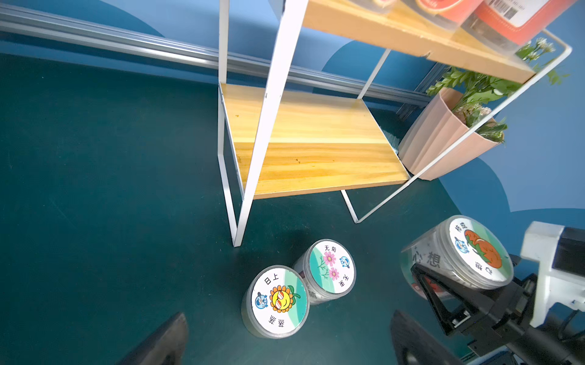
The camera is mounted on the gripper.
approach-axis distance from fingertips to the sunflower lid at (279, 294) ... 11.8 centimetres
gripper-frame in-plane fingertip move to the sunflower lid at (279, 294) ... 1.3 centimetres left, 13.8 centimetres down
